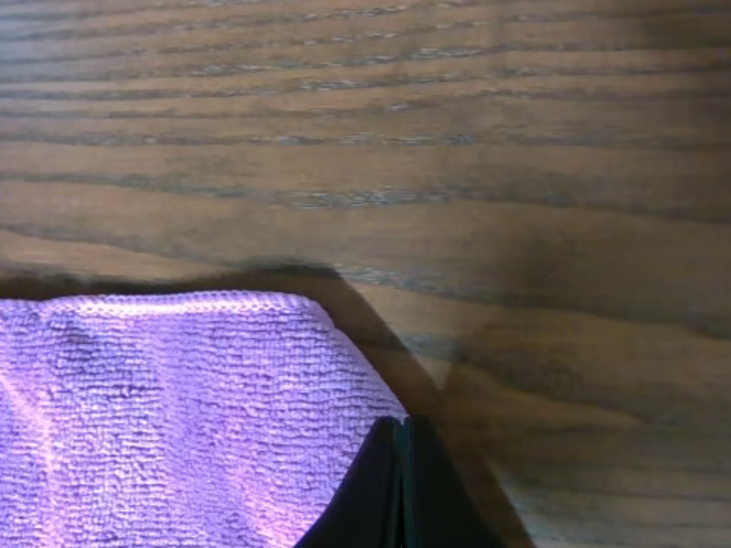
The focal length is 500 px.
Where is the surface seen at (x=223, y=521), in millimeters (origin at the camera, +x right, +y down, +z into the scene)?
(-35, 62, 125)

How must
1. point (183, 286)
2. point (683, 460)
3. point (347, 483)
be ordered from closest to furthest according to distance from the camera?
point (347, 483)
point (683, 460)
point (183, 286)

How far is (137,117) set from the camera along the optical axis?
149 millimetres

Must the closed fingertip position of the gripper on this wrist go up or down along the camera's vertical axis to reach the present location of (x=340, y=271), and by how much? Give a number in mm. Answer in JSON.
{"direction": "up", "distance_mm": 35}

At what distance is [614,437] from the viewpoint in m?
0.107

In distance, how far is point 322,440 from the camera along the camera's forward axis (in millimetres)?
116

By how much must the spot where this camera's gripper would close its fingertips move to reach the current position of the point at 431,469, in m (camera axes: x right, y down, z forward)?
(0.003, -0.007, -0.025)

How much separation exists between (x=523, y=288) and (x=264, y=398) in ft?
0.223

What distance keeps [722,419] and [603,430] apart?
2.5cm

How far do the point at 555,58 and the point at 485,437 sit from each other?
9.4 cm

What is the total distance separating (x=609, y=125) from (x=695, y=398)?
65 millimetres

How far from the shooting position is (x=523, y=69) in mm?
121

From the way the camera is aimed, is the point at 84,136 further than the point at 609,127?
Yes

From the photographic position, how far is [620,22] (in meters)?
0.116

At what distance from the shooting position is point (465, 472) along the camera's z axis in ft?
0.377

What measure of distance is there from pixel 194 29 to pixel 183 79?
0.015m

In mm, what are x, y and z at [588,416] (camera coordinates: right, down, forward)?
(51, 32, 109)

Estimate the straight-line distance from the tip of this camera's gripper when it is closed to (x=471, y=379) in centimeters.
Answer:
3.1

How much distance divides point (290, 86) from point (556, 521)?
0.128 meters

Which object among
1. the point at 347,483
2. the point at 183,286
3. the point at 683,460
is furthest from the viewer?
the point at 183,286

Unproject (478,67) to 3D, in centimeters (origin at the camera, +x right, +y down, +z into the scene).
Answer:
(2.9, -5.3, 12.4)

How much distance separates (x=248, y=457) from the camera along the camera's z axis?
12.2 centimetres

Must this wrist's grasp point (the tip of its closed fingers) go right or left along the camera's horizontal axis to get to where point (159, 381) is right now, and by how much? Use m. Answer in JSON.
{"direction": "left", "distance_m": 0.060}

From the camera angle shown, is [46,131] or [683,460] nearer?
[683,460]

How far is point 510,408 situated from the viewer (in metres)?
0.114

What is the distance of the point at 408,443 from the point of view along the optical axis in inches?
3.09

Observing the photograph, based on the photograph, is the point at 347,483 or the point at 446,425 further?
the point at 446,425
